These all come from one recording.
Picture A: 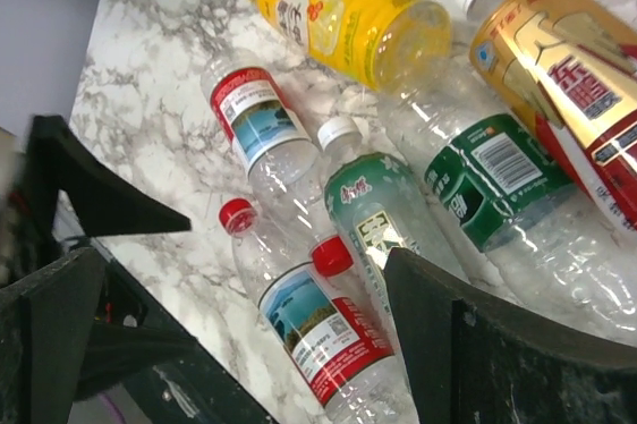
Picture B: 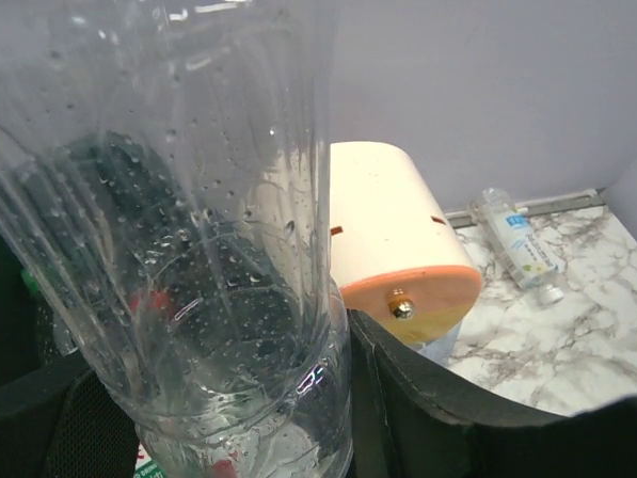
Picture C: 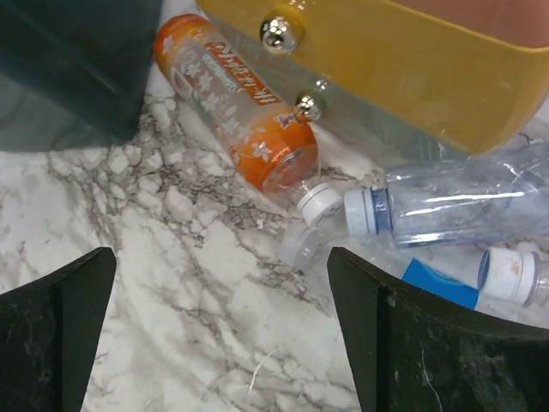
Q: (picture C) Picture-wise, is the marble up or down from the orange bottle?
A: Down
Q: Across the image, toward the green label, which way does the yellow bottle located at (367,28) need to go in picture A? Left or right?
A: Right
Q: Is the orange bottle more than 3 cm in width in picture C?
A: Yes
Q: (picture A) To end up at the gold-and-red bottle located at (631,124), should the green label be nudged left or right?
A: Right
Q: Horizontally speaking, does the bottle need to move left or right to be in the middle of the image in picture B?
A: Left
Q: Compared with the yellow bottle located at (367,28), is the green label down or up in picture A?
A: Down
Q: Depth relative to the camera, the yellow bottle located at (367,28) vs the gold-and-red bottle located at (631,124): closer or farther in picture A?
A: Farther
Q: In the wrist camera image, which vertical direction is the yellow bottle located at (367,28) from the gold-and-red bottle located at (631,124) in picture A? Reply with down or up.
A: Up
